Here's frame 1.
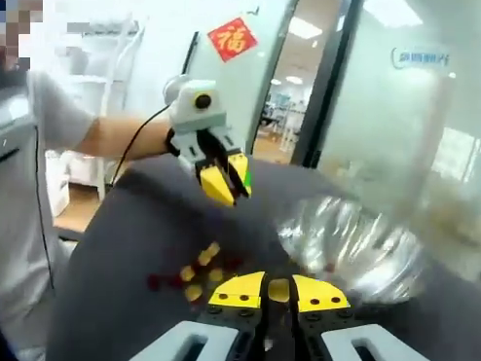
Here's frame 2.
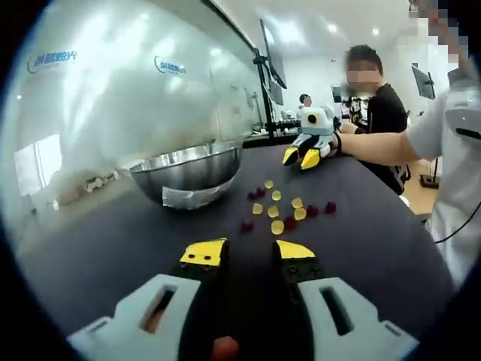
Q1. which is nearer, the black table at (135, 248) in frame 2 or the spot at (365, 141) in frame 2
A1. The black table at (135, 248) in frame 2 is closer to the camera.

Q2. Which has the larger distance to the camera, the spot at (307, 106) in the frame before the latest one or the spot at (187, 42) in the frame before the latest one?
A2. It's the spot at (187, 42) in the frame before the latest one.

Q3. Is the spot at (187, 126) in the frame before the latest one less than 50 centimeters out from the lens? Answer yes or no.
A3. yes

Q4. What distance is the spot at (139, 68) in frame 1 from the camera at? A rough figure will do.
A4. Looks like 160 centimeters.

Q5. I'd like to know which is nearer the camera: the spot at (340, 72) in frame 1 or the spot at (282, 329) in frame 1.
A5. Should be the spot at (282, 329) in frame 1.

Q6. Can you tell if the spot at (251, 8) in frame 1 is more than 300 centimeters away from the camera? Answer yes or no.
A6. no

